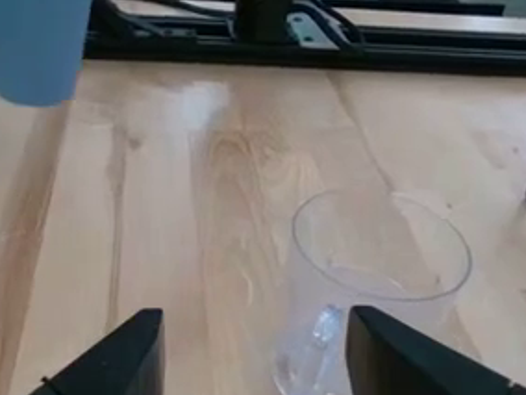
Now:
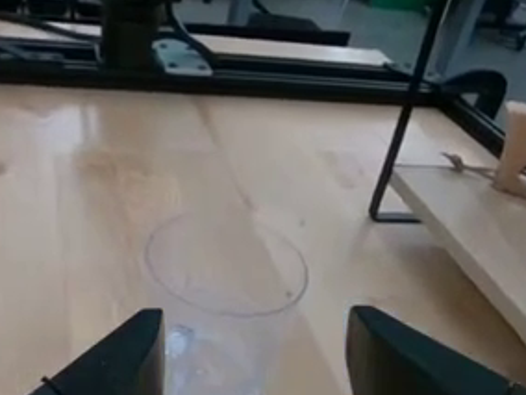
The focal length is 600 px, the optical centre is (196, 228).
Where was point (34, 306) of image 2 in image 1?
[170, 281]
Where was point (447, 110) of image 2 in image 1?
out of view
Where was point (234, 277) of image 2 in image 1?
[382, 258]
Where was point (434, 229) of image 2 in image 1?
out of view
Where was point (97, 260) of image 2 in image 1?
[231, 237]
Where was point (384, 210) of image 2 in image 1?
out of view
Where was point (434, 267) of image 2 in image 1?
out of view
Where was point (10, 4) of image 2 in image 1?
out of view
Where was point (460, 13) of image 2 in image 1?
out of view
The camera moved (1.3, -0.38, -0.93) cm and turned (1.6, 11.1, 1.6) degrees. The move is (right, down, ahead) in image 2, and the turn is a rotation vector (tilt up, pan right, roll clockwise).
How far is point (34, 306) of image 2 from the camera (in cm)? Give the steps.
Match in image 1: (170, 281)
Lens distortion: small
Without the rotation = (170, 281) rotated by (-1.6, -11.1, -1.6) degrees = (53, 302)
Shift in x = 53 - 34 = 19 px
Pixels from centre = 53 - 196 = -143 px
Depth = (focal length * move right - pixels from centre * move ahead) / shift = (600 * 1.3 - (-143) * (-0.93)) / 19 = (780 - 132.99) / 19 = 647.01 / 19 = 34.1 cm
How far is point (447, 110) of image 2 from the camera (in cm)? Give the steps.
Match in image 1: out of view, so can't triangulate
Depth by eye: about 67.8 cm
